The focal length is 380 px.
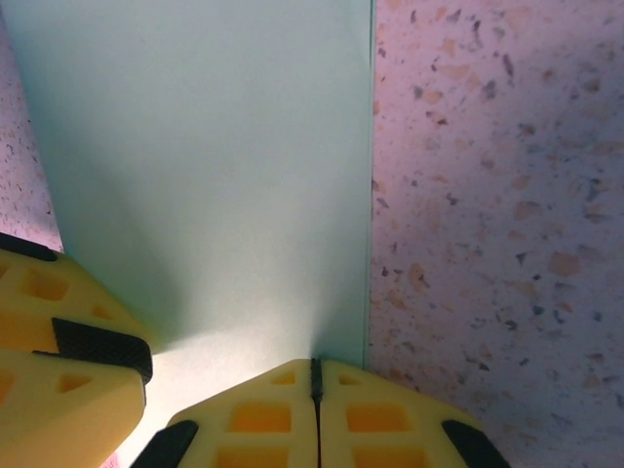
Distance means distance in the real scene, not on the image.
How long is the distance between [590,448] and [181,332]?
10.2 centimetres

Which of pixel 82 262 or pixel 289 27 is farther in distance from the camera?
pixel 82 262

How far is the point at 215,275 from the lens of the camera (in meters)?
0.10

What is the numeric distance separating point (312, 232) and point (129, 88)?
6.4 centimetres

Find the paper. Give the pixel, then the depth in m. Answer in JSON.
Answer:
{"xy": [214, 146], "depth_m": 0.089}

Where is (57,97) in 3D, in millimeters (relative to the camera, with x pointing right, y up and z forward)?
(-81, 44, 119)

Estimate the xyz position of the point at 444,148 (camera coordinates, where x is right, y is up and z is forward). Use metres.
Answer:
(0.022, 0.015, 0.065)

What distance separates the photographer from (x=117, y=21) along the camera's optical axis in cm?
9.7

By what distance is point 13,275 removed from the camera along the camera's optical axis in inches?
3.50

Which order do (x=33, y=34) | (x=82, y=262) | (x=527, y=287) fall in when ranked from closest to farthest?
(x=527, y=287)
(x=33, y=34)
(x=82, y=262)

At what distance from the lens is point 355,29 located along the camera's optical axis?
0.07m

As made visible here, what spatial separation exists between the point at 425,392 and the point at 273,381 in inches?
1.25

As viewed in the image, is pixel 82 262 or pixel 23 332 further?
pixel 82 262

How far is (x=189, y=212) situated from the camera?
9.9 cm

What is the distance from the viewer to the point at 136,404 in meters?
0.09

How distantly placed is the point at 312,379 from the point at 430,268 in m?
0.03

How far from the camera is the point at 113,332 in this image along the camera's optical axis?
0.09 meters

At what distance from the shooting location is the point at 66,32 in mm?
108
